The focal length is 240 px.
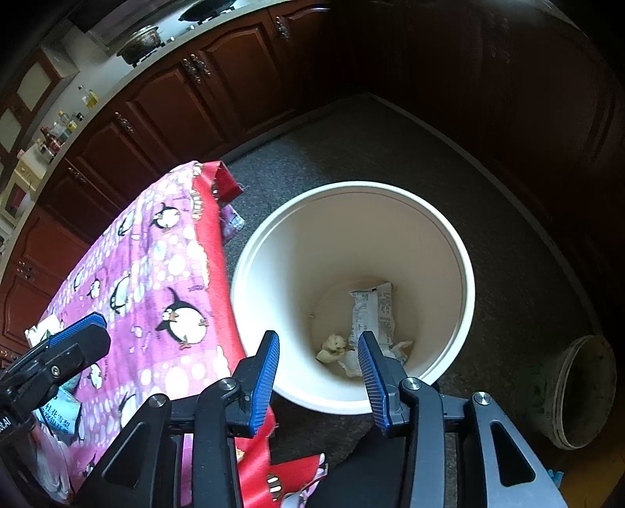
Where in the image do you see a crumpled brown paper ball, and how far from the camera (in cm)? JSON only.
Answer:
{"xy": [332, 346], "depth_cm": 43.4}

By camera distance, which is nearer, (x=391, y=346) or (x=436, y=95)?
(x=391, y=346)

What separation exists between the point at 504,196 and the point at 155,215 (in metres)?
1.05

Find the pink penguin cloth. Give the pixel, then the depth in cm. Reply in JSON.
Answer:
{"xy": [156, 281], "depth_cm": 20.1}

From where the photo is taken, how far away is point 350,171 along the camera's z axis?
3.043 feet

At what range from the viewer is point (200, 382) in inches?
5.64

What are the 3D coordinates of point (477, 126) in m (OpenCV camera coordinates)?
(0.593, -0.550, 0.595)

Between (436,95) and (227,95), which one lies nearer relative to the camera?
(436,95)

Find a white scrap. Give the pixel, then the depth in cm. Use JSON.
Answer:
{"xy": [400, 347], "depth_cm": 40.7}

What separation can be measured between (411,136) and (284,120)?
0.66 m

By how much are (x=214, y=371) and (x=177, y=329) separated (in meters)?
0.05

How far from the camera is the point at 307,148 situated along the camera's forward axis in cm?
106.6

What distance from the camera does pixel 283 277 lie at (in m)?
0.36

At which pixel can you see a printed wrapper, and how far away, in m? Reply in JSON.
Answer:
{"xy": [372, 312], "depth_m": 0.440}

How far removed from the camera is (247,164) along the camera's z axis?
114.5 centimetres

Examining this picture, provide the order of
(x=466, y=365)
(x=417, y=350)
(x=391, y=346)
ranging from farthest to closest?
(x=466, y=365)
(x=391, y=346)
(x=417, y=350)

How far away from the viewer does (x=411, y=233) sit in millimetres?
293

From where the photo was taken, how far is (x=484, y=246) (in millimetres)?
639

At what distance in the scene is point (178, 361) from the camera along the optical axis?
15.5 centimetres

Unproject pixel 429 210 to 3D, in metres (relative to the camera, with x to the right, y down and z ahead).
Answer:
(0.132, -0.078, 0.247)

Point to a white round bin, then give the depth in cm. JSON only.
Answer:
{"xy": [450, 250], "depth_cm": 23.7}

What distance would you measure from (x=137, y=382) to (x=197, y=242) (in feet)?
0.48

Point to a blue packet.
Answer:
(58, 414)
